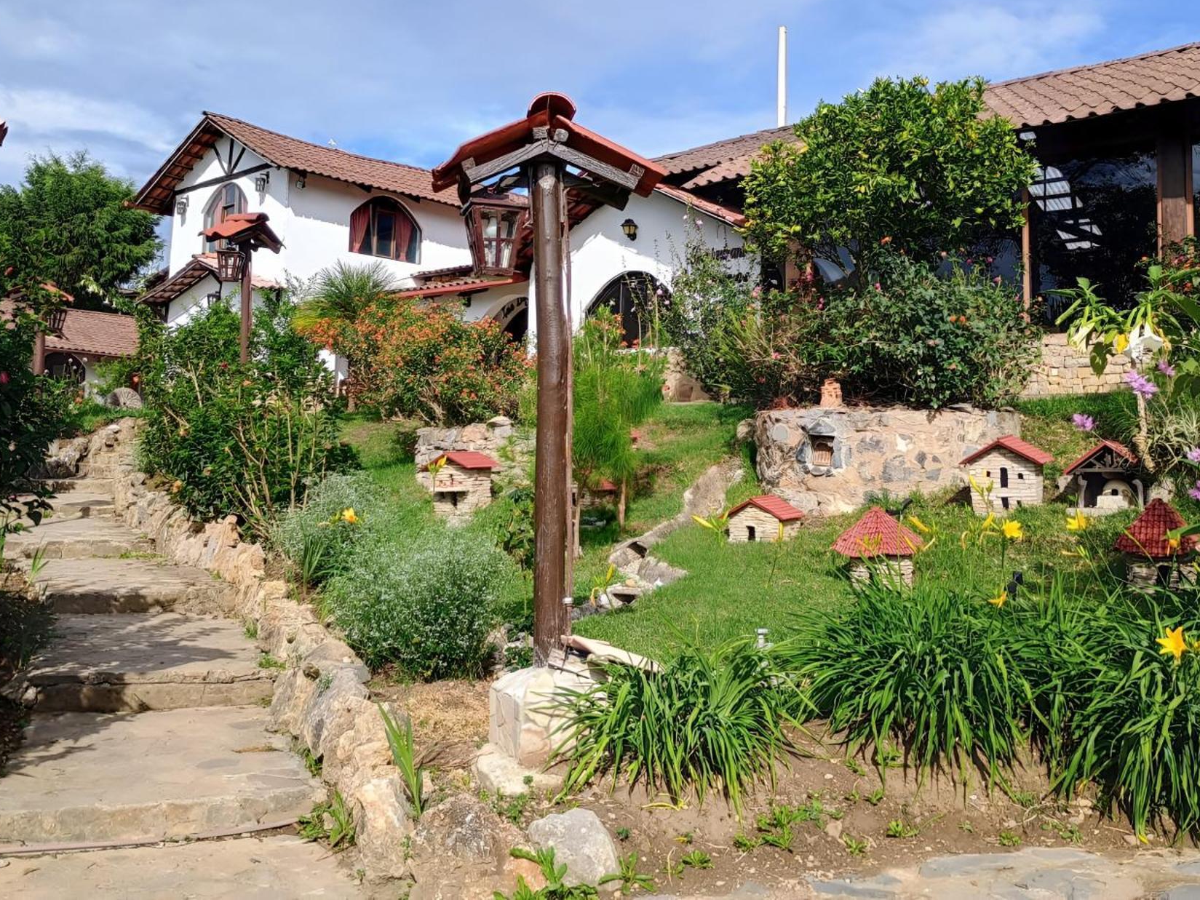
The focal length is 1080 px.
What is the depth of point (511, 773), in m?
4.730
